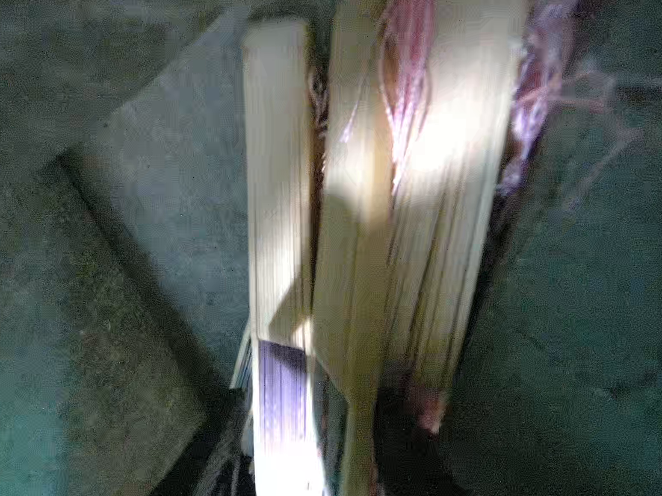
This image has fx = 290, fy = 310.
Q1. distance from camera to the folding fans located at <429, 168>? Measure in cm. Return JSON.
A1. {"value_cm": 7}

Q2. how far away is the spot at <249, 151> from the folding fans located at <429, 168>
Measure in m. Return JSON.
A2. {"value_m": 0.05}

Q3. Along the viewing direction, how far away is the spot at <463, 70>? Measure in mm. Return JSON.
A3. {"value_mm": 65}

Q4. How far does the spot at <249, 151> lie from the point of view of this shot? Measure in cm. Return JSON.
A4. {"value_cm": 8}

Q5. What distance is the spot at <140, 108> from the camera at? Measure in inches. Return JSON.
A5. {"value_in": 4}

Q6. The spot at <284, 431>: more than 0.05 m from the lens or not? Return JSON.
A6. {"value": true}

